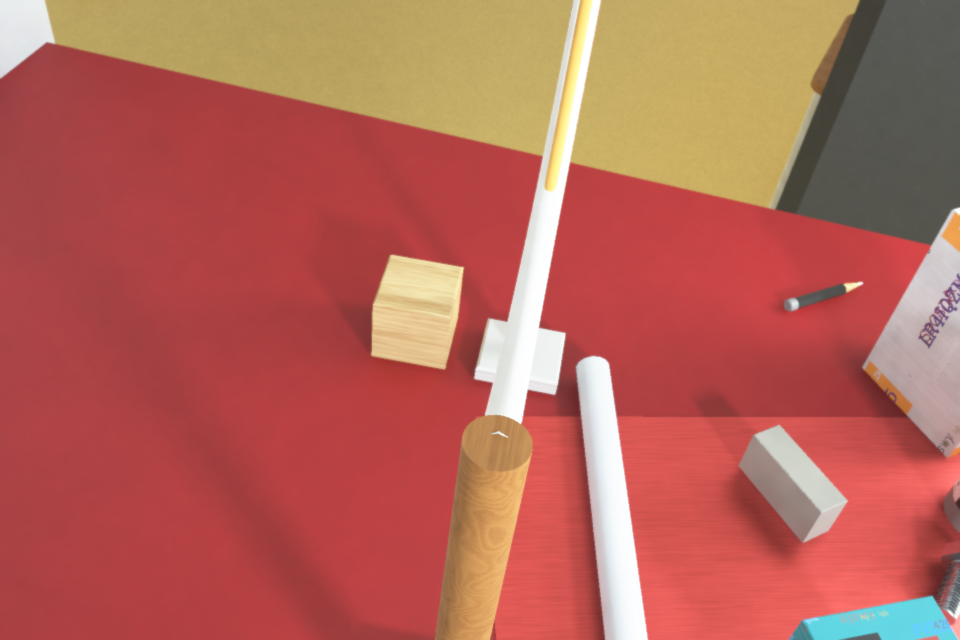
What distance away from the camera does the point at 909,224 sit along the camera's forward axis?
64.75 inches

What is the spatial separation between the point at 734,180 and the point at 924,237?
2.974ft

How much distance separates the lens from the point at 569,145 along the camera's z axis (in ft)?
1.51

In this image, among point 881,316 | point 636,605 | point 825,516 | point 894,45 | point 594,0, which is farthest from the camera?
point 894,45

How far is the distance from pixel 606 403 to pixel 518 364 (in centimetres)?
32.1

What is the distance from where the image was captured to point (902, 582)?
61.6cm

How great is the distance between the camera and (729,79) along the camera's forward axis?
2.91 meters

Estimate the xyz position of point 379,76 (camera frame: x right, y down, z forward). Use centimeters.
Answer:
(-29.3, -70.9, 272.5)

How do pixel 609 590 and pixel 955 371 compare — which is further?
pixel 955 371

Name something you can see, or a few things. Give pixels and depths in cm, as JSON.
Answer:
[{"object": "bolt", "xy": [950, 583], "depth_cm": 59.8}, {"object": "block", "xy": [792, 483], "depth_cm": 62.2}]

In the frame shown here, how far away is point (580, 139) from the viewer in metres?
2.59

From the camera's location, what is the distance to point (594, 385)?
0.68 metres

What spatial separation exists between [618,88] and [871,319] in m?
2.13

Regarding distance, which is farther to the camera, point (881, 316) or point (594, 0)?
point (881, 316)

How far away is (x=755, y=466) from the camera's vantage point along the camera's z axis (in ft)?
2.14

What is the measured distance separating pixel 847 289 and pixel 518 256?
0.29m

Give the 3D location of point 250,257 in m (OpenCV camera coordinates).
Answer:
(-0.191, -0.052, 0.779)

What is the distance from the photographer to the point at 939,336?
26.62 inches
